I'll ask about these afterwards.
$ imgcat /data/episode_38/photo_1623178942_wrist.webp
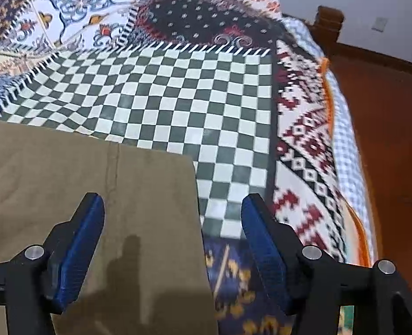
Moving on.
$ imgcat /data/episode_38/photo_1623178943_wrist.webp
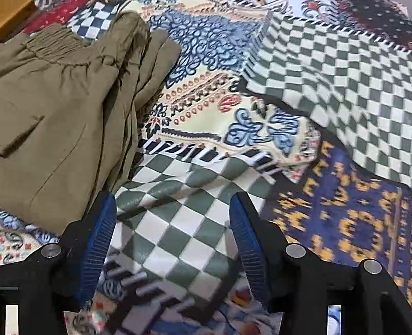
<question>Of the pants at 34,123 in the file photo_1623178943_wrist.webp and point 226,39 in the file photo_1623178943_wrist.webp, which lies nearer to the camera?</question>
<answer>pants at 34,123 in the file photo_1623178943_wrist.webp</answer>
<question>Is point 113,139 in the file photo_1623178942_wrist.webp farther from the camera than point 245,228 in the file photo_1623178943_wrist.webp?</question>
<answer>yes</answer>
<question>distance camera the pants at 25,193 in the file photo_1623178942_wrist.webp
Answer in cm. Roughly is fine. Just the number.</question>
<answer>15</answer>
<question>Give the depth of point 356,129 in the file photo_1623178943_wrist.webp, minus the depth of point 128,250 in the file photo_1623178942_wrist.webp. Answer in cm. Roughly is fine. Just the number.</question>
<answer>7</answer>
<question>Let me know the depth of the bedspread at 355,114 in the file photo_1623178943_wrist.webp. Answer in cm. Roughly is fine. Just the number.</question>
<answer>23</answer>
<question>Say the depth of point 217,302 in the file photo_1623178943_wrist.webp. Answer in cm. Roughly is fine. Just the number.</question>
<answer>14</answer>
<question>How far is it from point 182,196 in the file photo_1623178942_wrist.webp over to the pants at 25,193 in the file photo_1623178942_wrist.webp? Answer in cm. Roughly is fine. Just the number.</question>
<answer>11</answer>
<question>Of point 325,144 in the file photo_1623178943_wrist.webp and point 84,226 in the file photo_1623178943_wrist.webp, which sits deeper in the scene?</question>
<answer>point 325,144 in the file photo_1623178943_wrist.webp</answer>
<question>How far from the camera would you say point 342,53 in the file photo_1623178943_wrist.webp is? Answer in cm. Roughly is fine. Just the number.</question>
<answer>27</answer>
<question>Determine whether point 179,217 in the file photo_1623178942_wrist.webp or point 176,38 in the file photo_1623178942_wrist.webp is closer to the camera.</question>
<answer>point 179,217 in the file photo_1623178942_wrist.webp</answer>
